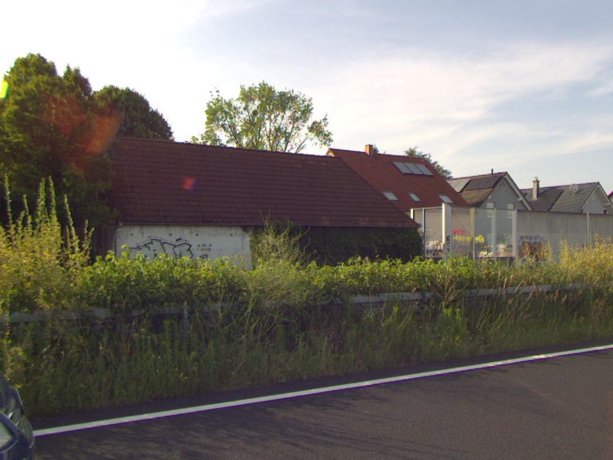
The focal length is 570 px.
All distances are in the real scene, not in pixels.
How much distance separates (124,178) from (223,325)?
66.3ft

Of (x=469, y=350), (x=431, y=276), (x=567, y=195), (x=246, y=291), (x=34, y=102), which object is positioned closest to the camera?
(x=246, y=291)

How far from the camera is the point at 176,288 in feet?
20.8

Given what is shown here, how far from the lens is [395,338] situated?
23.5ft

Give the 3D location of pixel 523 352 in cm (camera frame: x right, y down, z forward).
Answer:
(269, 148, 722)

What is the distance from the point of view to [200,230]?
2591 cm

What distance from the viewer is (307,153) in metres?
32.4

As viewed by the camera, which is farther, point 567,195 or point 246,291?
point 567,195

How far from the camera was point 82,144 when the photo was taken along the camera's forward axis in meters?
21.3

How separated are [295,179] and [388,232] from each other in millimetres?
5923

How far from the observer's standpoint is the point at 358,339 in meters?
6.95

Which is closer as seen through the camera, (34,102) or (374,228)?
(34,102)

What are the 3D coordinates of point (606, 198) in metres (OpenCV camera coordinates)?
(32.43, -3.28, 63.12)

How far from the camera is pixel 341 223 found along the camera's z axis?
98.9 feet

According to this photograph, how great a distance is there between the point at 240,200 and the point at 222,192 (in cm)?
94

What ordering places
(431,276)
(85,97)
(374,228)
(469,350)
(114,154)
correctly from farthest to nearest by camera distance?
(374,228)
(114,154)
(85,97)
(431,276)
(469,350)

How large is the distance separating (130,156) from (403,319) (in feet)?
70.0

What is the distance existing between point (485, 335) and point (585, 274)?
395cm

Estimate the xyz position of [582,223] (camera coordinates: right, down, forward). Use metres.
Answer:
(19.94, -0.43, 42.18)

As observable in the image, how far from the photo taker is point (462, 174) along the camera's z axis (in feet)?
189

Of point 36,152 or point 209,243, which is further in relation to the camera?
point 209,243

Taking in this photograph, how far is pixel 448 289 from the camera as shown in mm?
8517

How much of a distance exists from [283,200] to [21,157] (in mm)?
12504
